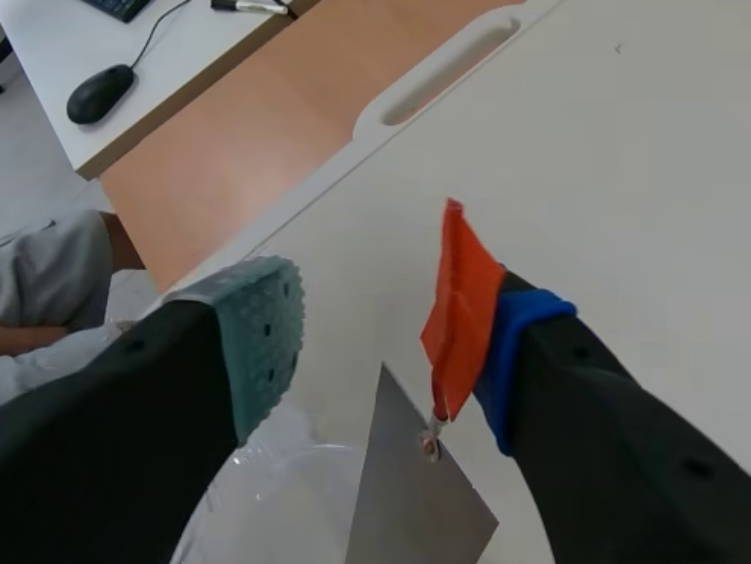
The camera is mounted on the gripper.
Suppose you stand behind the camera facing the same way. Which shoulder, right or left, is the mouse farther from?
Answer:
right
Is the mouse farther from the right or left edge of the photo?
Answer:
right
